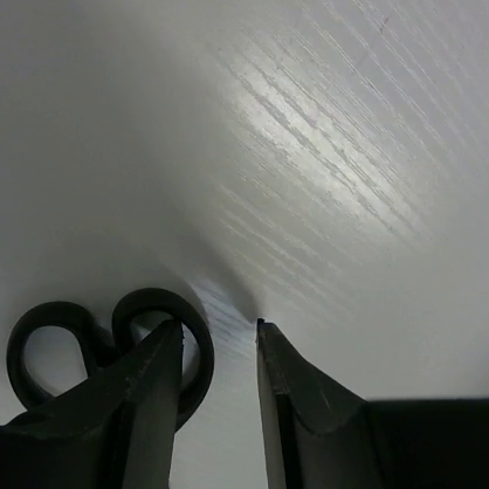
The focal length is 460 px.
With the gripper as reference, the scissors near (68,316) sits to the left.
